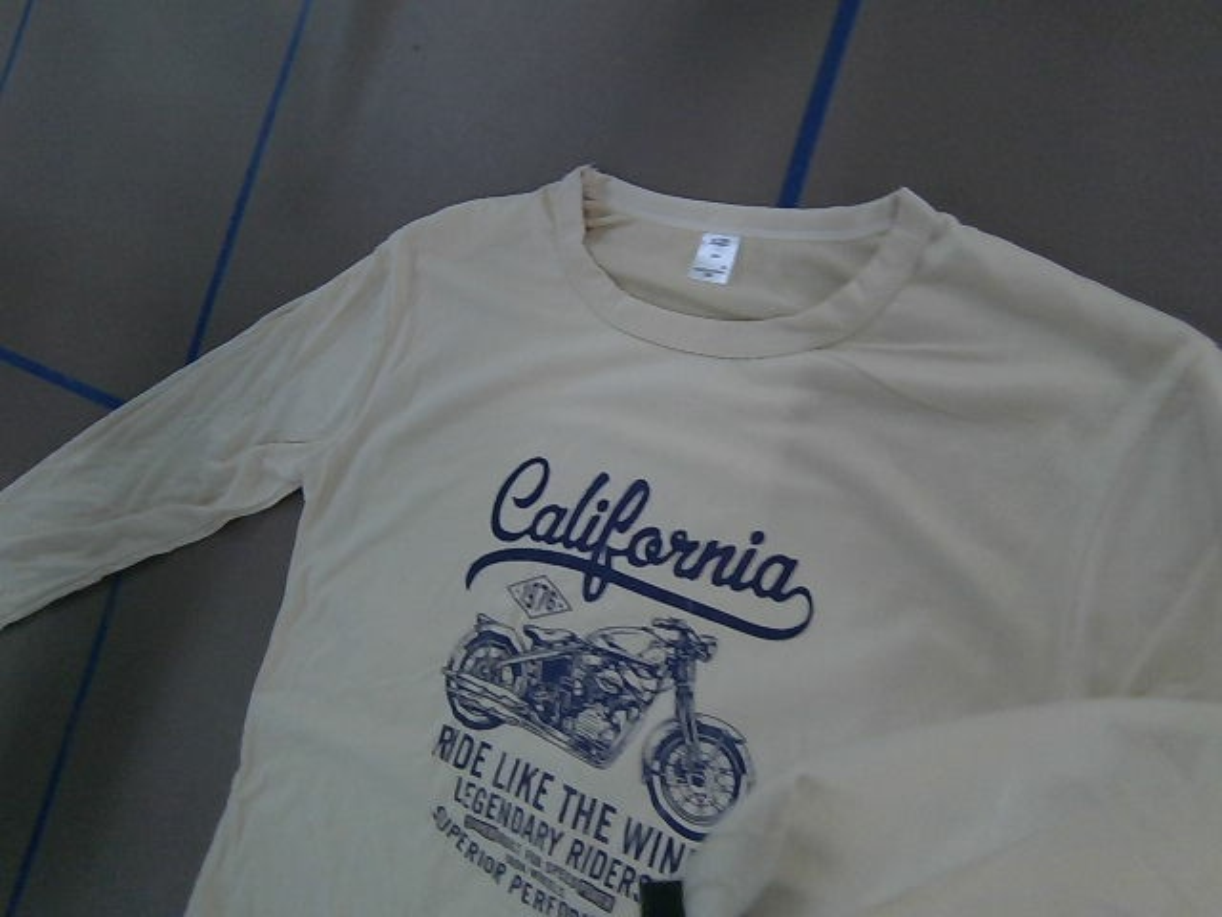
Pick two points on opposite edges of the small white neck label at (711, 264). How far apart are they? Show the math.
Physical span ~ 2.4 cm
Endpoints: (706, 281), (721, 236)
Span in pixels = sqrt((721 - 706)**2 + (281 - 236)**2) = 47 px
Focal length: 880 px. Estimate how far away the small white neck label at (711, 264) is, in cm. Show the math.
Depth = focal length * physical span / span in pixels = 880 * 2.4 / 47 = 44.9 cm
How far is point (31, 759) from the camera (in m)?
0.622
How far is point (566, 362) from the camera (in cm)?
46.2
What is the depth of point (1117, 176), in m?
0.354
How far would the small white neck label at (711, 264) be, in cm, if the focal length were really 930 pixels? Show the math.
Depth = focal length * physical span / span in pixels = 930 * 2.4 / 47 = 47.5 cm
